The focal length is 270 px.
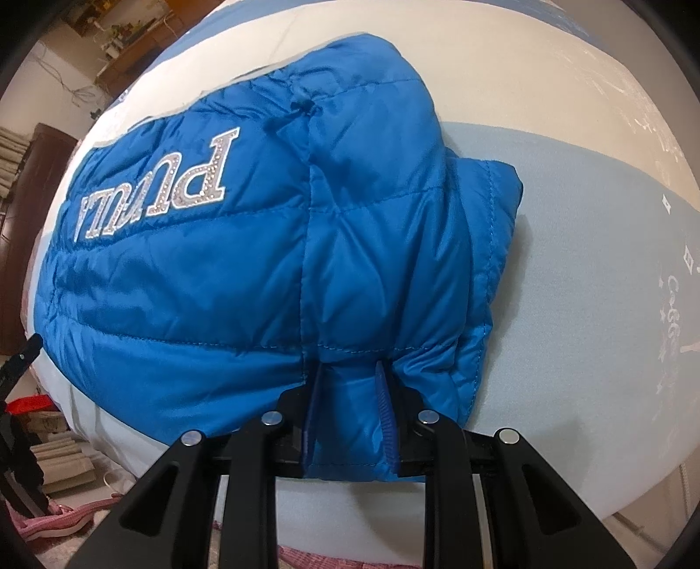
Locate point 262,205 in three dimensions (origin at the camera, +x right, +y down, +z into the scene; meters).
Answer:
(-0.039, -0.042, 0.114)

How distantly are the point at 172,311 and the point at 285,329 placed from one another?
2.58 inches

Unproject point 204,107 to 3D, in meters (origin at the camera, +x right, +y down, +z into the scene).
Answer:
(-0.115, -0.153, 0.151)

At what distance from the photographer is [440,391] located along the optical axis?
0.338ft

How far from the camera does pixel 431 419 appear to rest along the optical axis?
0.073 meters

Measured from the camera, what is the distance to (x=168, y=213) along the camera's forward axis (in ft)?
0.411

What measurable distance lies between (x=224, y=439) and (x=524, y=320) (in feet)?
0.488

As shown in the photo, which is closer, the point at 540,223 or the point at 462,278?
the point at 462,278

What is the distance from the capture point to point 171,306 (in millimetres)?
117

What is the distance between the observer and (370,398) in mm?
109

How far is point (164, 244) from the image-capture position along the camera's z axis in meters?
0.119

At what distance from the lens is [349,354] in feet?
0.355

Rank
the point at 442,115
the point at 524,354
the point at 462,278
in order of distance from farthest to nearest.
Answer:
the point at 442,115
the point at 524,354
the point at 462,278

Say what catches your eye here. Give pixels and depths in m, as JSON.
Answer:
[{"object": "puffy blue quilted jacket", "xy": [245, 272], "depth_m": 0.109}]

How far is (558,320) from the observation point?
0.386 feet

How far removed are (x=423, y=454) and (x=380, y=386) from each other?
0.036 meters

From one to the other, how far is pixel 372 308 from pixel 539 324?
0.327 feet

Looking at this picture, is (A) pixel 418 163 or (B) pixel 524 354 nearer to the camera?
(A) pixel 418 163
